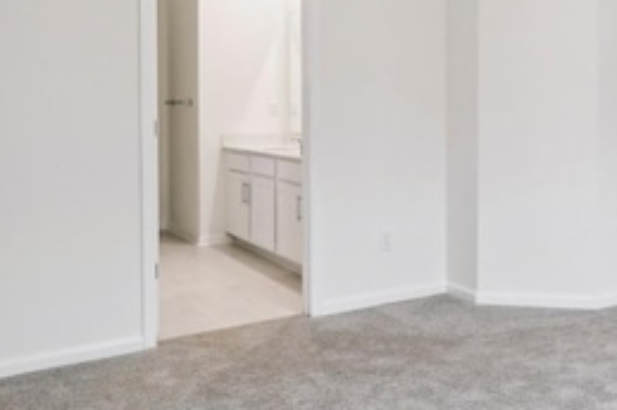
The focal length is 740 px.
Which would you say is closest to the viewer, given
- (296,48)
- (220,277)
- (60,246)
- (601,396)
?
(601,396)

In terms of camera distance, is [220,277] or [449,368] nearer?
[449,368]

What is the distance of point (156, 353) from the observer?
147 inches

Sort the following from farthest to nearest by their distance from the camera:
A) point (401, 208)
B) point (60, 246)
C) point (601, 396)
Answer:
point (401, 208) > point (60, 246) > point (601, 396)

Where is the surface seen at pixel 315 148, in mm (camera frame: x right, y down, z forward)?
(55, -313, 4073)

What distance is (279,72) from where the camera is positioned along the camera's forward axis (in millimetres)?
6236

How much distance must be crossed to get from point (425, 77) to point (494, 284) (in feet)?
4.18

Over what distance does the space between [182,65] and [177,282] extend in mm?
2083

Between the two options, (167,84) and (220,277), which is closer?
(220,277)

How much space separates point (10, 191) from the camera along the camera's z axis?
137 inches

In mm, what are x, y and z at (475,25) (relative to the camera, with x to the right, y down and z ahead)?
(955, -1030, 4057)

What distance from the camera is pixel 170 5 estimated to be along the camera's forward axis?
6513mm

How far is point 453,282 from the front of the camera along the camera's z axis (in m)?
4.45

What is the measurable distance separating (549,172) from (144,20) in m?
2.27

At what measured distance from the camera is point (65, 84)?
11.5ft

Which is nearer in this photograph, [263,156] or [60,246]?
[60,246]

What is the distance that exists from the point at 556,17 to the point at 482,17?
422 millimetres

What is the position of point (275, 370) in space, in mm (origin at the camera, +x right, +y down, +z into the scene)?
(-114, 698, 3414)

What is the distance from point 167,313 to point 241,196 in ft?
5.14

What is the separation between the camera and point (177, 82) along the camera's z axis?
6.46 m

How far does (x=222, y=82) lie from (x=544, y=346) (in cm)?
354

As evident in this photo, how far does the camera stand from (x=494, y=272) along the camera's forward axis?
4.21 metres

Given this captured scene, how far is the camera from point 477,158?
4148 mm
